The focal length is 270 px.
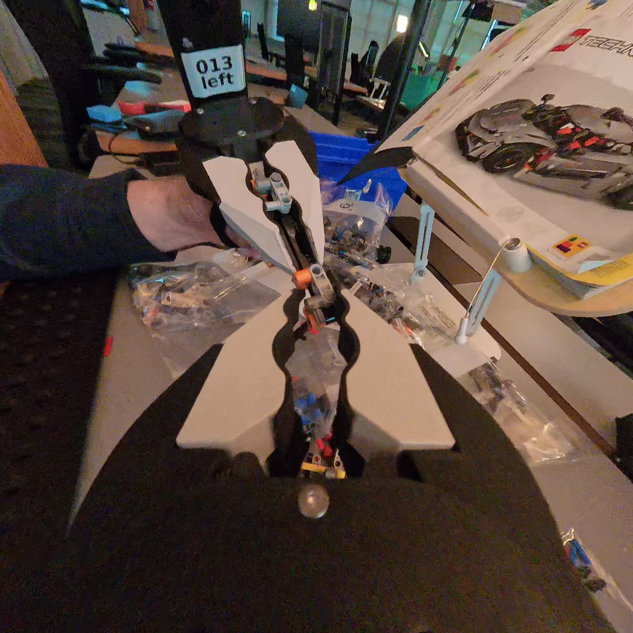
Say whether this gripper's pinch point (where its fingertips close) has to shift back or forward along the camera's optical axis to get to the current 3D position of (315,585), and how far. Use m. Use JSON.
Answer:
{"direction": "back", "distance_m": 0.113}

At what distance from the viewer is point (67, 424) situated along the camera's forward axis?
8.31 inches

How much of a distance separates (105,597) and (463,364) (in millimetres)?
357

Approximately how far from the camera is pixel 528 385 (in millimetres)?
353

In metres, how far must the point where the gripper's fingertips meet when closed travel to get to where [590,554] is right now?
0.34

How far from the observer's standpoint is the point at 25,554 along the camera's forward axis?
0.522 ft

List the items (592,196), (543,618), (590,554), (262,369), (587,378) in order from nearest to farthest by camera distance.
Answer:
(543,618)
(262,369)
(592,196)
(590,554)
(587,378)

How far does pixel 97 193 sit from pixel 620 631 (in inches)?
23.05

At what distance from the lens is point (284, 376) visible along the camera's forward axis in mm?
80

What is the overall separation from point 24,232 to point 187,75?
0.769 feet

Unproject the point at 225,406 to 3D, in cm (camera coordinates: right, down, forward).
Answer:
(-2.4, 2.4, 7.1)

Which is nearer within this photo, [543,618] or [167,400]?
[543,618]

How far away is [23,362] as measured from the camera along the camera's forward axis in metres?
0.23

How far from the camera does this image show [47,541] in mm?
167

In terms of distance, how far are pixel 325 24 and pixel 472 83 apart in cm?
149.5

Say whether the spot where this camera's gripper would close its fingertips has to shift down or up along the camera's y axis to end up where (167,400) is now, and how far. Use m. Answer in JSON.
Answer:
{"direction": "down", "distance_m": 0.038}

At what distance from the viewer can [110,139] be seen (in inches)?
22.98

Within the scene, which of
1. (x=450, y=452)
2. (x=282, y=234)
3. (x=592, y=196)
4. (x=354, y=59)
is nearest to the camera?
(x=450, y=452)

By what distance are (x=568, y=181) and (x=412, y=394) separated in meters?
0.27

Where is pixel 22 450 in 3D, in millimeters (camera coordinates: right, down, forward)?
(-212, 97, 192)

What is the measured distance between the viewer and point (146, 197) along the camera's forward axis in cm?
27.0

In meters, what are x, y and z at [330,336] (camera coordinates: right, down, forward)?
(0.017, 0.026, 0.338)

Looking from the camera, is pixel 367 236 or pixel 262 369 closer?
pixel 262 369

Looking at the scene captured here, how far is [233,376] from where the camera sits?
3.15 inches

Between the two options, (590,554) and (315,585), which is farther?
(590,554)

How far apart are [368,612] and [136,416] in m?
0.27

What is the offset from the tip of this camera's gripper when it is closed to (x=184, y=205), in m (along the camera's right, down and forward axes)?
(-0.120, -0.086, 0.089)
